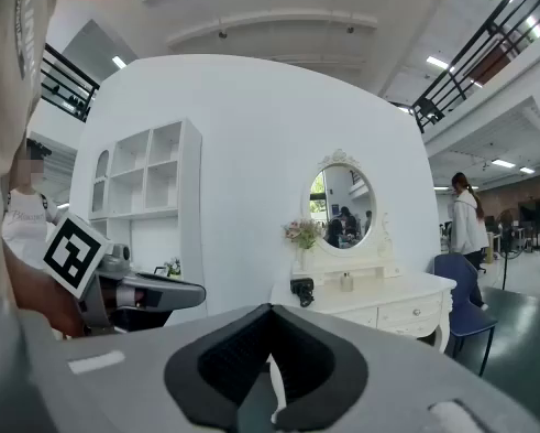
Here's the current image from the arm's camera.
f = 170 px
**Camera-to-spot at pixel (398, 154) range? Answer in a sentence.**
In camera coordinates, the spot at pixel (398, 154) has a depth of 106.4 cm.

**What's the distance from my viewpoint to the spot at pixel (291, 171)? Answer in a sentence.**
Looking through the camera, the spot at pixel (291, 171) is about 110.2 cm away.

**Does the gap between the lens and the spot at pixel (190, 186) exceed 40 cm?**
yes

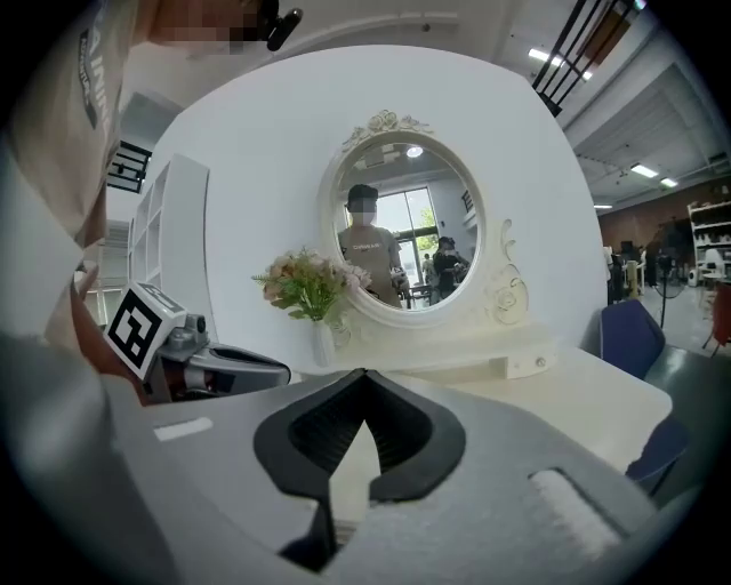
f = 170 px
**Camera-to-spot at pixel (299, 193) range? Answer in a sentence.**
In camera coordinates, the spot at pixel (299, 193) has a depth of 54.4 cm.

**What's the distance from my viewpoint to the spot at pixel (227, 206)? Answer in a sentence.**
Looking through the camera, the spot at pixel (227, 206) is about 65.3 cm away.

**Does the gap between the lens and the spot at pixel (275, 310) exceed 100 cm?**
no

